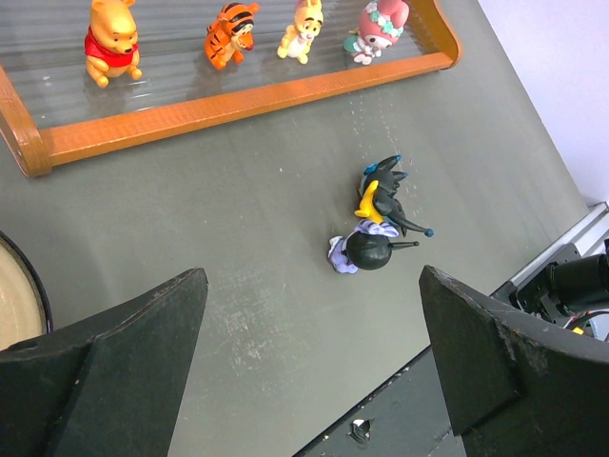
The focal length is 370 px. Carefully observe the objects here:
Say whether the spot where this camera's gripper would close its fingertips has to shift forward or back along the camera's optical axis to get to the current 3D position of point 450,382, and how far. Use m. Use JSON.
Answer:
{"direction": "back", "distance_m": 0.033}

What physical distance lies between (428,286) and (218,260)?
0.529 ft

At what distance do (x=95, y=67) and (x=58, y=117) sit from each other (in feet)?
0.128

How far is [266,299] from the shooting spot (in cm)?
26.8

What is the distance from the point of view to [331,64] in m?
0.372

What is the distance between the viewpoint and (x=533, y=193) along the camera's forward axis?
1.763 feet

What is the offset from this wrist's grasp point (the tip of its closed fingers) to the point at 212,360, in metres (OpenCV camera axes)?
(-0.062, 0.064, 0.086)

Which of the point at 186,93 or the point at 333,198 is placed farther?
the point at 333,198

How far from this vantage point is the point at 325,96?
342mm

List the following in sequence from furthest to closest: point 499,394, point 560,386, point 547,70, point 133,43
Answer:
point 547,70 > point 133,43 > point 499,394 > point 560,386

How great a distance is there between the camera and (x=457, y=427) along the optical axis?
0.112 metres

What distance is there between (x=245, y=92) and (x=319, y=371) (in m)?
0.219

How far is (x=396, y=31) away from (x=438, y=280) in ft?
0.995

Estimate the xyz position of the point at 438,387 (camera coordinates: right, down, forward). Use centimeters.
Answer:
(11.2, 13.8, 32.2)

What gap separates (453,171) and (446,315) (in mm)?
363

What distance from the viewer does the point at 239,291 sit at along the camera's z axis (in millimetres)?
259

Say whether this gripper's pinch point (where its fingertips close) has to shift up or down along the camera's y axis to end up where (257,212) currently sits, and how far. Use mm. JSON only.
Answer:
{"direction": "up", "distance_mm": 32}

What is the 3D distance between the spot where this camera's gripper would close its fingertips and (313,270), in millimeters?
147

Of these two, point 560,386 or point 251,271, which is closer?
point 560,386

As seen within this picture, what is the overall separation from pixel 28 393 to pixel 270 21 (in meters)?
0.372

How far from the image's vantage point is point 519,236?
478mm

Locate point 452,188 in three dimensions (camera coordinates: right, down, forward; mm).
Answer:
(167, -47, 433)

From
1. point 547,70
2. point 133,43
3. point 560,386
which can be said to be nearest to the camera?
point 560,386

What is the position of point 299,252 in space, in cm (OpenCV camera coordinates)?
(-0.8, 1.9, 29.5)

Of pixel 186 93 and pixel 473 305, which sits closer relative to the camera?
pixel 473 305

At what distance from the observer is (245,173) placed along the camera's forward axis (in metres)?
0.291

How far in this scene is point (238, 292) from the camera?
0.258m
